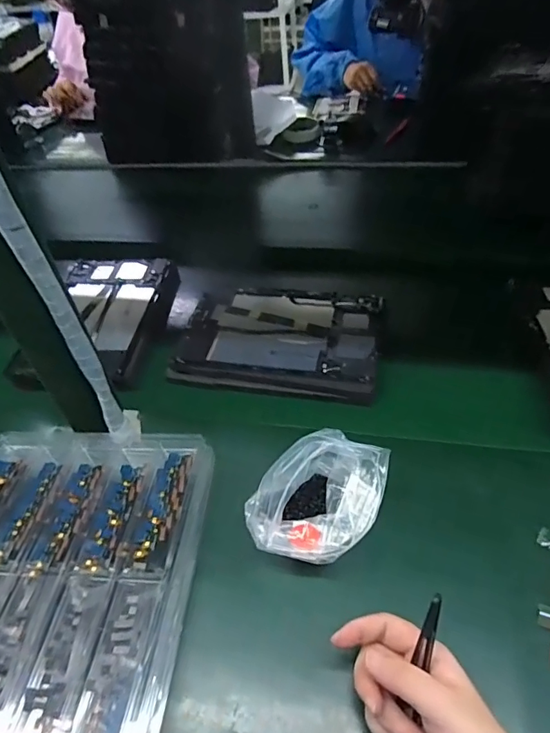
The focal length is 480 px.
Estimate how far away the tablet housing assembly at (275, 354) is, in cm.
58.4
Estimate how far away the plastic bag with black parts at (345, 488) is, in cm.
39.8
